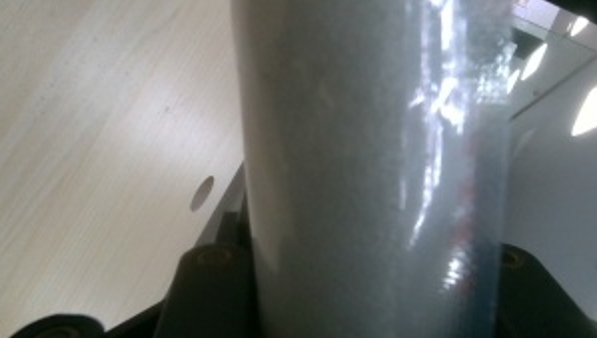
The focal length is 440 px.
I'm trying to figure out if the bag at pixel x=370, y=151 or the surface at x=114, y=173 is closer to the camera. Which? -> bag at pixel x=370, y=151
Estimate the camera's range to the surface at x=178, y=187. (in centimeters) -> 47.8
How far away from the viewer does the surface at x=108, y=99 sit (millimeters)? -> 290
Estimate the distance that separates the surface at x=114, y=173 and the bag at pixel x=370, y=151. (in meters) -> 0.326
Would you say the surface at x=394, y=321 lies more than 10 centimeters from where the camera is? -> no
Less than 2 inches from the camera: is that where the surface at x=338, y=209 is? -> no
